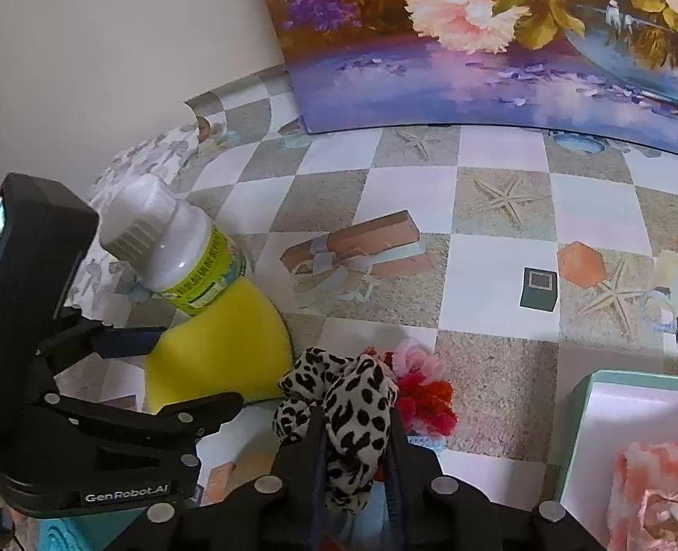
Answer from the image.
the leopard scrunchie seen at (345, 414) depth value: 99 mm
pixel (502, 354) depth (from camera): 161 mm
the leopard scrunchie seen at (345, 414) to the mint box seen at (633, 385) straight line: 130 mm
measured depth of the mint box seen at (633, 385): 111 mm
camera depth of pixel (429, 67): 234 mm
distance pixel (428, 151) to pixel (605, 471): 239 mm
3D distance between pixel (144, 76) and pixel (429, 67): 431 mm
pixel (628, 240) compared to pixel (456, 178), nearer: pixel (628, 240)
